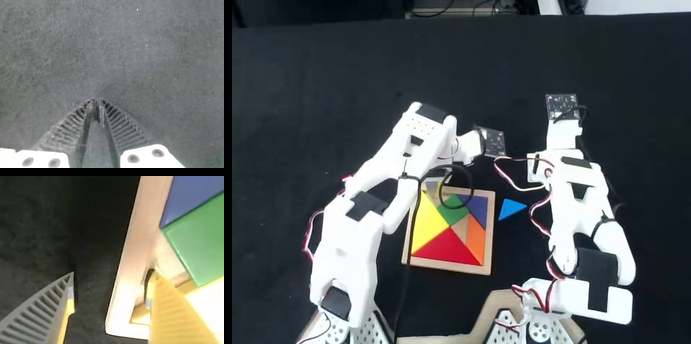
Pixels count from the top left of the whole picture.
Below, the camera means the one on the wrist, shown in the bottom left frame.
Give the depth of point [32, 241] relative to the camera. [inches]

4.7 inches

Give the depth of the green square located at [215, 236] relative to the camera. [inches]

4.7 inches

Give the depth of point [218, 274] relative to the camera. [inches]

5.1 inches

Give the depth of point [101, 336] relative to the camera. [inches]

6.0 inches

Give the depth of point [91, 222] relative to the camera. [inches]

4.6 inches

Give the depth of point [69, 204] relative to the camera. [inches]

4.4 inches

